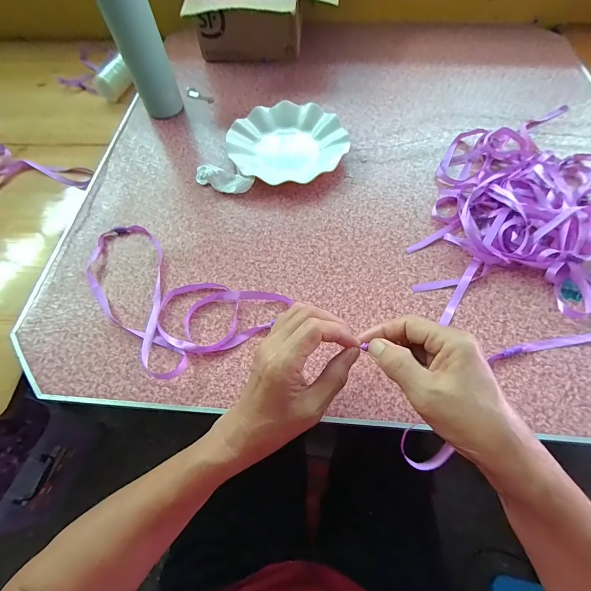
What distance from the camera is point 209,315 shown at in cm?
38.5

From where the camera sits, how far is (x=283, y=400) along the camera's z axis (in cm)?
24.1

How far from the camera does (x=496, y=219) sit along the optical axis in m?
0.417

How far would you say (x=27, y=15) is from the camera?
0.731m

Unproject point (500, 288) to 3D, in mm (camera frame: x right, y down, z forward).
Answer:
(250, -8, 389)

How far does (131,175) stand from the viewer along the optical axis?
494mm

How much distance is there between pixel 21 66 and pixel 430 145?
3.210ft

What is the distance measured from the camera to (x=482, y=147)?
1.603 feet

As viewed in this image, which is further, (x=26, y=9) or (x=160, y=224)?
(x=26, y=9)

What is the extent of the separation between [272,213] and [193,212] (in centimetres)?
11.4

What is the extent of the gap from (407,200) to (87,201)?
465 millimetres

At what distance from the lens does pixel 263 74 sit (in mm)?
606

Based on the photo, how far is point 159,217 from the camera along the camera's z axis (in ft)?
1.499

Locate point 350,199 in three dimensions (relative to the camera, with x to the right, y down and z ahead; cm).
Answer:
(8.0, -14.0, 46.3)

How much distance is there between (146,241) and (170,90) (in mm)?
287

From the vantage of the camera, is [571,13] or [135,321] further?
[571,13]

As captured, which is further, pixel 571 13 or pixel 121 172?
pixel 571 13

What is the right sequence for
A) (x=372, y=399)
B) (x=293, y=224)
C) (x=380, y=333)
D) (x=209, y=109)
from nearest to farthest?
(x=380, y=333) → (x=372, y=399) → (x=293, y=224) → (x=209, y=109)

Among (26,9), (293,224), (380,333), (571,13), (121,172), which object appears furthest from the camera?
(26,9)

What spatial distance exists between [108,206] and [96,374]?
0.820ft

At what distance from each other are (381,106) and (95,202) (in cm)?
49.5

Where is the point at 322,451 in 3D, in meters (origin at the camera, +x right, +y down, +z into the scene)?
(0.047, 0.270, 0.550)

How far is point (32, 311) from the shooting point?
392mm
